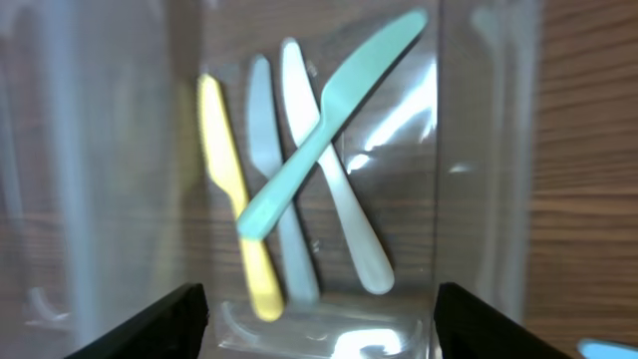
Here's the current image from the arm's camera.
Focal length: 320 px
Sliding the mint-green plastic knife at <360, 73> straight sideways in the image until it meets the yellow plastic knife at <220, 153>, which direction would it travel: left or right? -> left
After rotating the image 360 degrees, does the yellow plastic knife at <220, 153> appear to the left of the mint-green plastic knife at <360, 73>? -> yes
